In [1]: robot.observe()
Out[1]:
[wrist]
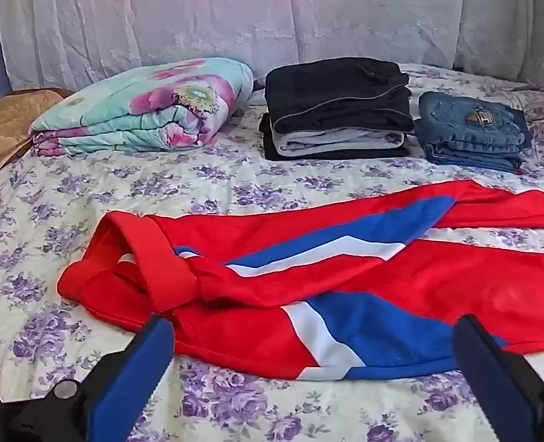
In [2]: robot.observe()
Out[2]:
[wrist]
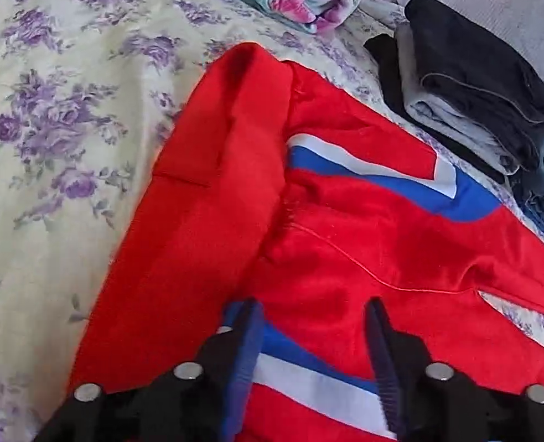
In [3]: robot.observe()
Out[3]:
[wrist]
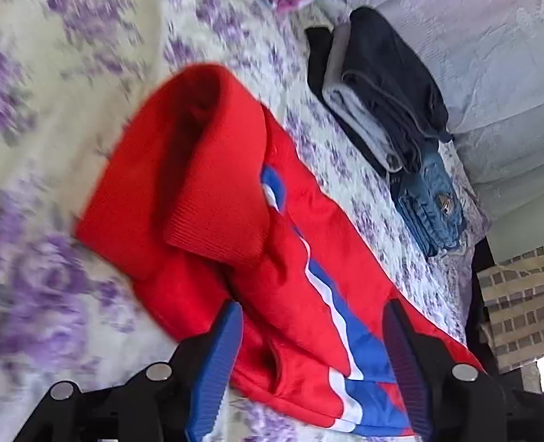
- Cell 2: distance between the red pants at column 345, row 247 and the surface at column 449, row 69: 316mm
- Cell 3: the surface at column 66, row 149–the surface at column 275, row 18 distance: 380mm
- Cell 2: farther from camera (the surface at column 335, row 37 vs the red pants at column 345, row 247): the surface at column 335, row 37
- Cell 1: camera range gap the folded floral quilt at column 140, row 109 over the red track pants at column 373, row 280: 293mm
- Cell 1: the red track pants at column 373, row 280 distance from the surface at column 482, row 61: 909mm
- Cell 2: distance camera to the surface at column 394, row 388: 74mm
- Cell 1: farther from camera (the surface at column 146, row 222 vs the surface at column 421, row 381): the surface at column 146, row 222
